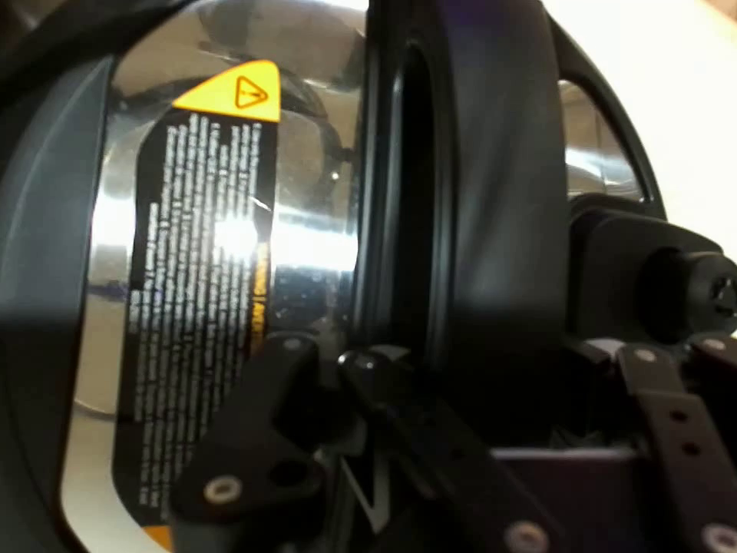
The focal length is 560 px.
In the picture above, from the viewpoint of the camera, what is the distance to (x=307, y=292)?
156mm

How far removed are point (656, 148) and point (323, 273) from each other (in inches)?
8.23

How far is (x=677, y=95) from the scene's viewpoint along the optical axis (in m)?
0.28

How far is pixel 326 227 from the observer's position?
15.7cm

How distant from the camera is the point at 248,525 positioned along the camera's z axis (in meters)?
0.08

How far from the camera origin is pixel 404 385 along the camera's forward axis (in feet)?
0.37

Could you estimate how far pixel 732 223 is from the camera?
281 millimetres

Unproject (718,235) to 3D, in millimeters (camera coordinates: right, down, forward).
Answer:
(178, -21, 280)

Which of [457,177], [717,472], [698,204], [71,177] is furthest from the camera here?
[698,204]

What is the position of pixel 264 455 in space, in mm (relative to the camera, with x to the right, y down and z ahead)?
(-17, 30, 94)

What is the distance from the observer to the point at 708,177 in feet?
0.92

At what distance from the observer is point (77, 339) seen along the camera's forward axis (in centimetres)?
15.1

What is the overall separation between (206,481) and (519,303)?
7.3 cm

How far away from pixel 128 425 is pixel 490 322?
0.330 feet

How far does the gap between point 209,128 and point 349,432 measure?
0.293 ft

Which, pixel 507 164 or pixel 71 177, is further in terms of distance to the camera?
pixel 71 177

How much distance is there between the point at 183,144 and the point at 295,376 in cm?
7.5

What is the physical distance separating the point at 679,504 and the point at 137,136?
0.15 metres

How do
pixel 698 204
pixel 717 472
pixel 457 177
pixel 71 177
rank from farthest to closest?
pixel 698 204 → pixel 71 177 → pixel 457 177 → pixel 717 472

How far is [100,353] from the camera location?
152 millimetres

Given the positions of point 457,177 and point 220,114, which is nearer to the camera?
point 457,177

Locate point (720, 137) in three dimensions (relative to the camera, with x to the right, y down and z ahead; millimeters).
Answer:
(179, -71, 281)

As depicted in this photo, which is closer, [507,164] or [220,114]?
[507,164]
